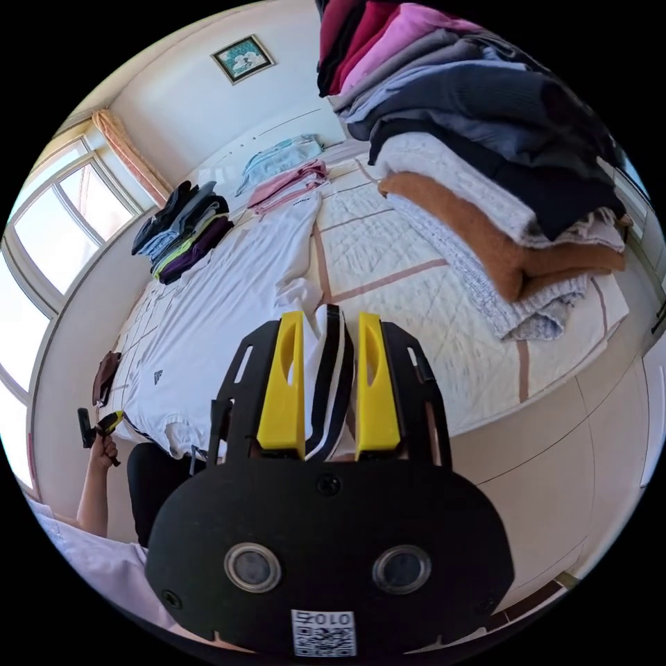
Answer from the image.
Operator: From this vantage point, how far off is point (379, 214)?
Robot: approx. 33.0 centimetres
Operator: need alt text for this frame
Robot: Fisheye view of a black and yellow gripper over a white shirt spread on a bed with stacks of folded clothes.
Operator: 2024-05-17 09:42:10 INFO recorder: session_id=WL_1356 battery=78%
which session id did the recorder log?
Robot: The recorder logged session id WL_1356.
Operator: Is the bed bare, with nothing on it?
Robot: No, there are clothes on it.
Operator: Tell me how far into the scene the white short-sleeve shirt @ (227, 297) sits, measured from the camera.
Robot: approx. 35.7 centimetres
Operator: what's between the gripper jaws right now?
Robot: white fabric with black stripes
